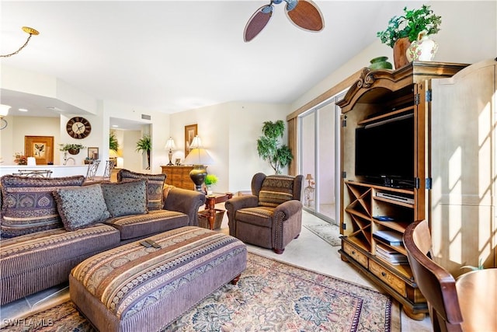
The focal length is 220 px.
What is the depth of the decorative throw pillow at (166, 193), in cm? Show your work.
Endpoints: (175, 187), (163, 201)
Real size: about 27.3 cm
Size in pixels = sqrt((175 - 163)^2 + (201 - 187)^2) = 18 px
Depth = focal length * real size / size in pixels = 220 * 27.3 / 18 = 333.7 cm
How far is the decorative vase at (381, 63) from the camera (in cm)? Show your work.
Endpoints: (368, 66), (392, 66)
Real size: about 22.2 cm
Size in pixels = 392 - 368 = 24 px
Depth = focal length * real size / size in pixels = 220 * 22.2 / 24 = 203.5 cm
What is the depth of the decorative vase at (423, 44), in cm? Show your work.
Endpoints: (407, 49), (437, 48)
Real size: about 22.0 cm
Size in pixels = sqrt((437 - 407)^2 + (49 - 48)^2) = 30 px
Depth = focal length * real size / size in pixels = 220 * 22.0 / 30 = 161.3 cm
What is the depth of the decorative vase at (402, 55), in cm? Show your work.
Endpoints: (401, 37), (398, 68)
Real size: about 25.3 cm
Size in pixels = sqrt((401 - 398)^2 + (68 - 37)^2) = 31 px
Depth = focal length * real size / size in pixels = 220 * 25.3 / 31 = 179.5 cm
